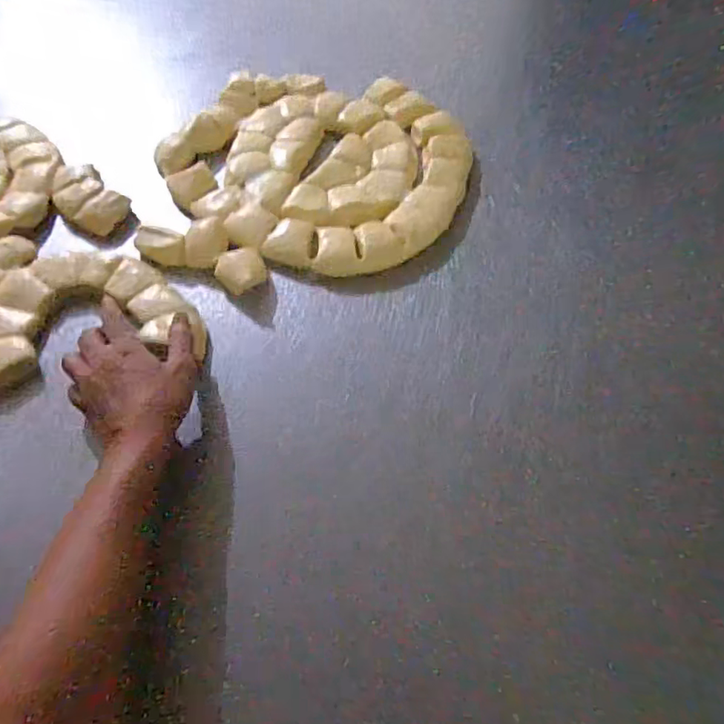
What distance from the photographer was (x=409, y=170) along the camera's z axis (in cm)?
60.9

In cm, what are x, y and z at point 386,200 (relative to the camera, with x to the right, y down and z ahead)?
(2.6, -16.7, 57.1)

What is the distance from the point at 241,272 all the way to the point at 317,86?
1.008 feet

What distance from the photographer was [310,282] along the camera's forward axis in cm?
53.5

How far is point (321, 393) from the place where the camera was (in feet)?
1.594

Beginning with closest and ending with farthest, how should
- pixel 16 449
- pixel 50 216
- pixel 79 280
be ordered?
1. pixel 16 449
2. pixel 79 280
3. pixel 50 216

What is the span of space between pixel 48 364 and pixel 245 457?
0.675ft

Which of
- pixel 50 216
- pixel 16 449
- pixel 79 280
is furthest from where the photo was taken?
pixel 50 216

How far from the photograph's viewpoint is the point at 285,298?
1.727ft

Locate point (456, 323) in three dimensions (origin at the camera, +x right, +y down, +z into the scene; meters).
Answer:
(0.087, -0.036, 0.518)

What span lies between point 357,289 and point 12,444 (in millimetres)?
335

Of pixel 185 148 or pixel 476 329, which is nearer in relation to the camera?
pixel 476 329

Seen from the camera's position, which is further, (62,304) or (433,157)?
(433,157)

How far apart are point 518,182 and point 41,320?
0.507m

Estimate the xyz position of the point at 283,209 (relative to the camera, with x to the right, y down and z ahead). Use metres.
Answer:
(-0.081, -0.158, 0.564)

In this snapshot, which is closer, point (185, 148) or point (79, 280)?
point (79, 280)

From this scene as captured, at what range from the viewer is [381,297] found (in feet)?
1.746

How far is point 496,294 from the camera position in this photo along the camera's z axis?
0.532m

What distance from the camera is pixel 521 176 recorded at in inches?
24.37

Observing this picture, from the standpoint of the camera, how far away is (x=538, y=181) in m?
0.613

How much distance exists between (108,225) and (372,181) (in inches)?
11.09

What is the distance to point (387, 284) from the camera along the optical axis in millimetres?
539

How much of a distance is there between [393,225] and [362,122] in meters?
0.166
